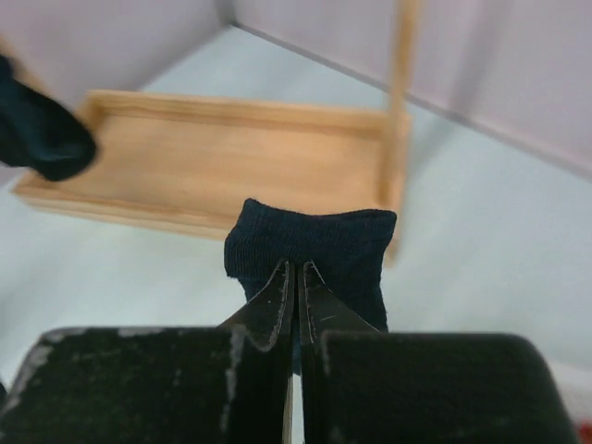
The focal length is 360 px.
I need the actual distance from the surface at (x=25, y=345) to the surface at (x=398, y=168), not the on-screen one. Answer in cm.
52.9 centimetres
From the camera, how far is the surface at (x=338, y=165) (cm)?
55.9 centimetres
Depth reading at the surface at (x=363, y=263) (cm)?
14.5 centimetres
